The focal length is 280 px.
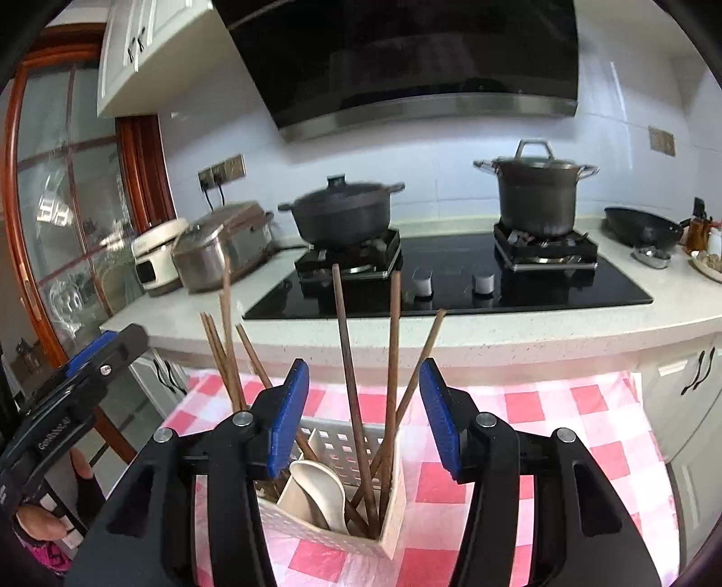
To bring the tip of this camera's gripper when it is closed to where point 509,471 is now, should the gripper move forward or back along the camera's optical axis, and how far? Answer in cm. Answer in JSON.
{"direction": "back", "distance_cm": 7.4}

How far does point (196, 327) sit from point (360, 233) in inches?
16.48

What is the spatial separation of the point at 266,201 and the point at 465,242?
0.728 meters

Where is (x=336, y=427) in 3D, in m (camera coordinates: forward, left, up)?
(0.203, 0.021, -0.101)

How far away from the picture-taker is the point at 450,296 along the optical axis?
45.5cm

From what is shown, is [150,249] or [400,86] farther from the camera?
[150,249]

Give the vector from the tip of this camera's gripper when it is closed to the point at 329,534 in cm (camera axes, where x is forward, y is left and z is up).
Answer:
(1.8, 2.5, -13.4)

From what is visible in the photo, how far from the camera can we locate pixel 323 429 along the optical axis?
0.208 metres

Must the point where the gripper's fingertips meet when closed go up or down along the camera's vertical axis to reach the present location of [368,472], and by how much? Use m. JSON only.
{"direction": "down", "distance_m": 0.093}

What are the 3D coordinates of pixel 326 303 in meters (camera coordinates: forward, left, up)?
(0.517, 0.067, -0.009)

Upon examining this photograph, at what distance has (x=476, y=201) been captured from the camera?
79.6cm

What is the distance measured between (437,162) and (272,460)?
0.885 meters

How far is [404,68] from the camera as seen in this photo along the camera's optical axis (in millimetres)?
527

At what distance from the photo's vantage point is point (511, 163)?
0.450m

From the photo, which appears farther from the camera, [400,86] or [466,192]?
[466,192]

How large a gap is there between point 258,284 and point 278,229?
0.394m

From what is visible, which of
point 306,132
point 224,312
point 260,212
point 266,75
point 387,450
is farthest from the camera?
point 260,212

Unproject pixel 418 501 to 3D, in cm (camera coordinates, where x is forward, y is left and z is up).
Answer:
(24.7, -6.2, -22.6)

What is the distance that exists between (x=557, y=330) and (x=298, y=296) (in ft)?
1.560

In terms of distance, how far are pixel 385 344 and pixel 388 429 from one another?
0.667ft

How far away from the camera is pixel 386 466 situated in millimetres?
178

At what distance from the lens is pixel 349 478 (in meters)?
0.243

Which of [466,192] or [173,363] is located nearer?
[173,363]

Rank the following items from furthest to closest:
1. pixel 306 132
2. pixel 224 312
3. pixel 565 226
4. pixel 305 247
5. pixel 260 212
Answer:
pixel 305 247 > pixel 260 212 > pixel 306 132 > pixel 565 226 > pixel 224 312

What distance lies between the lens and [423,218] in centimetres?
86.9

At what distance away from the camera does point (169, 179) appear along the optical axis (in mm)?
1022

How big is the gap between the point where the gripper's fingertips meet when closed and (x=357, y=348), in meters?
0.260
